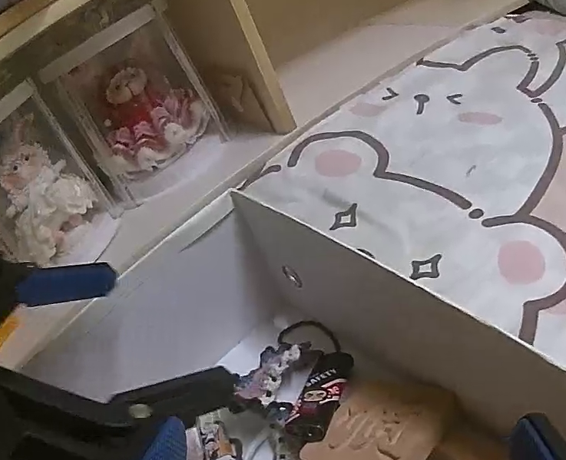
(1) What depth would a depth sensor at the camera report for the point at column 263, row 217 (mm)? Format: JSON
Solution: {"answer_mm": 305}
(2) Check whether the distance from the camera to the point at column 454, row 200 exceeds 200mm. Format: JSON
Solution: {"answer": true}
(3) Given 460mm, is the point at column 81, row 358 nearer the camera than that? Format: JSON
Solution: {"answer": true}
